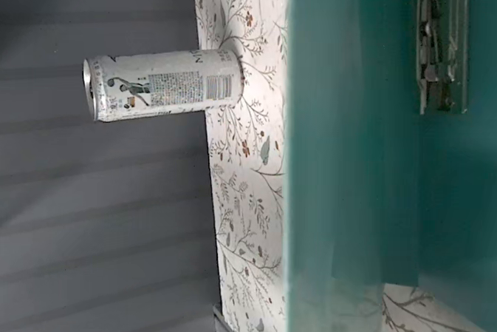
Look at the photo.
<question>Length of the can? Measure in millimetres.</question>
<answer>146 mm</answer>
